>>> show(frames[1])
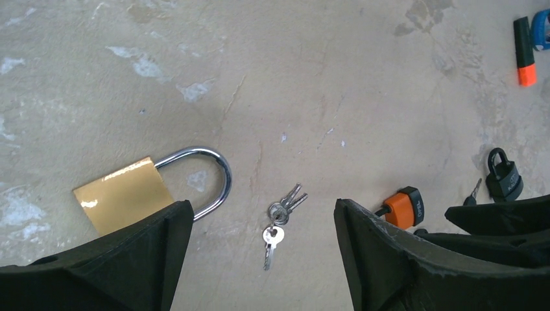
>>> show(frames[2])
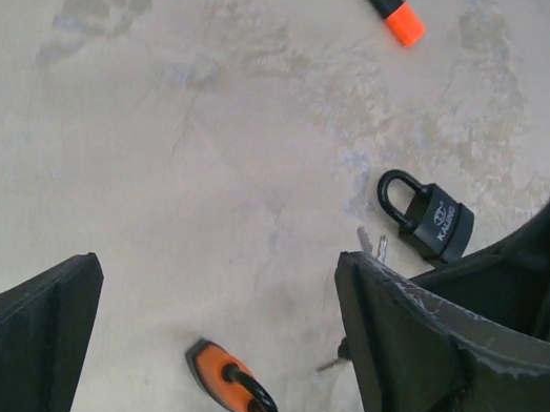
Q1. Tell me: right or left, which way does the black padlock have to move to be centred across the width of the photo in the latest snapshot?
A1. left

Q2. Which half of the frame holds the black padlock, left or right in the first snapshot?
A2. right

